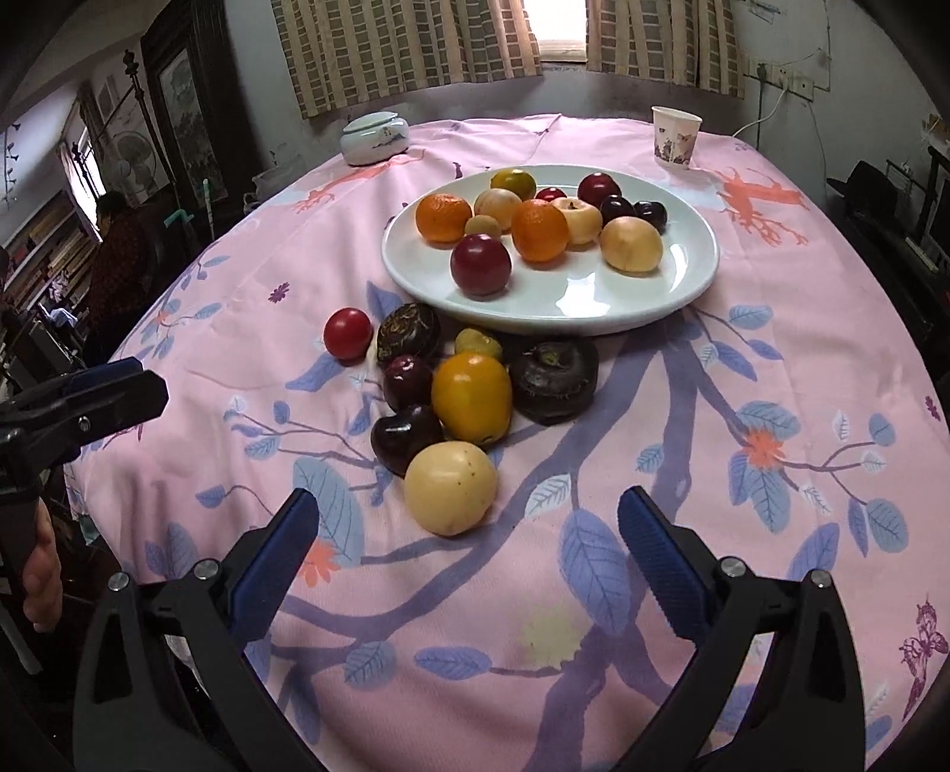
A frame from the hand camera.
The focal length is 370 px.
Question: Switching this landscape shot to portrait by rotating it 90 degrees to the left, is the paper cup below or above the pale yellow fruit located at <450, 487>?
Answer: Above.

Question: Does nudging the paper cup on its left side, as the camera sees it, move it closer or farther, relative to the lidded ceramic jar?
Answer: Farther.

